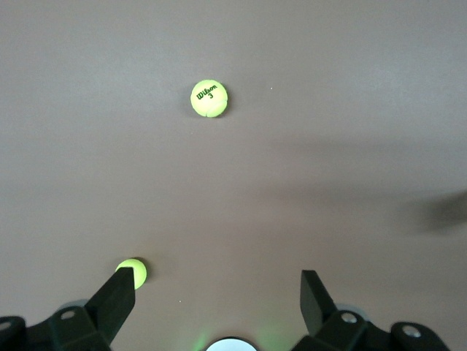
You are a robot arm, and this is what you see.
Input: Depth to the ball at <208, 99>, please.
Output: 20.1 inches
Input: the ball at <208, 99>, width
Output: 2.6 inches
